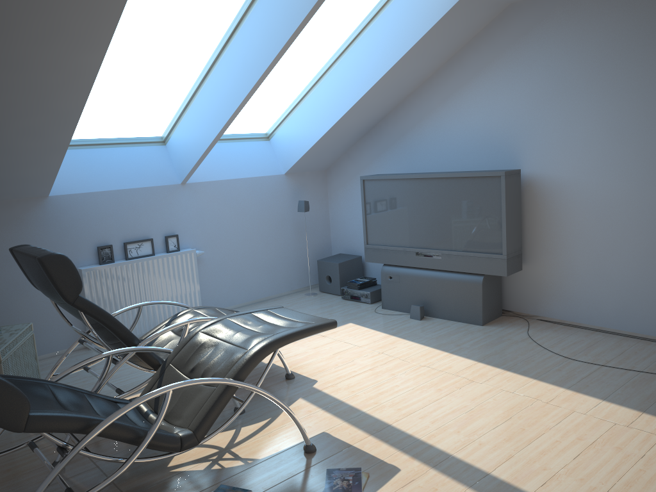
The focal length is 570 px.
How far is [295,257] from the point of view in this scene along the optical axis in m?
7.19

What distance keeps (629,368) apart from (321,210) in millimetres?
4210

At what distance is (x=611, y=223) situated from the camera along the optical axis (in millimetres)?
4792

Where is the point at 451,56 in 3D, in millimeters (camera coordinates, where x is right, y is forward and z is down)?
(1247, 5715, -1904)

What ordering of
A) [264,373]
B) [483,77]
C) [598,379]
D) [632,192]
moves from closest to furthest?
[264,373] → [598,379] → [632,192] → [483,77]

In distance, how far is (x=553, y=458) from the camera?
306 cm

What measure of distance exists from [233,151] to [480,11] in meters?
3.12

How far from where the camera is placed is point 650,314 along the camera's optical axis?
4668 mm

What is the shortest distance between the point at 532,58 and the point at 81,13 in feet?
12.2

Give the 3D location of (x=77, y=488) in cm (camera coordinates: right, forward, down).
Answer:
(-136, 310, 132)

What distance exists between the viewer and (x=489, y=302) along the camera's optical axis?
17.9ft

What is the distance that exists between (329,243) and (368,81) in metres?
2.49

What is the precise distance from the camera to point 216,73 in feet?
17.1

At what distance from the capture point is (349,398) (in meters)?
3.99

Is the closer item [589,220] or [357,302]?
[589,220]

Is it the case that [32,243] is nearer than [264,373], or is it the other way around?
[264,373]

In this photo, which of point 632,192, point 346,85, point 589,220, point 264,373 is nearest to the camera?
point 264,373

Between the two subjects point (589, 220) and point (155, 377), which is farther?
point (589, 220)

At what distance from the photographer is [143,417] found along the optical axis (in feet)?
10.4

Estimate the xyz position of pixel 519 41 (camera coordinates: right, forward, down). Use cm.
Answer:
(173, 515, -186)

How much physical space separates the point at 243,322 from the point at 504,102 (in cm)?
337

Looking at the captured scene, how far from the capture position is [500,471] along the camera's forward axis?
2978 mm

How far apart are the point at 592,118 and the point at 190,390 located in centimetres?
388
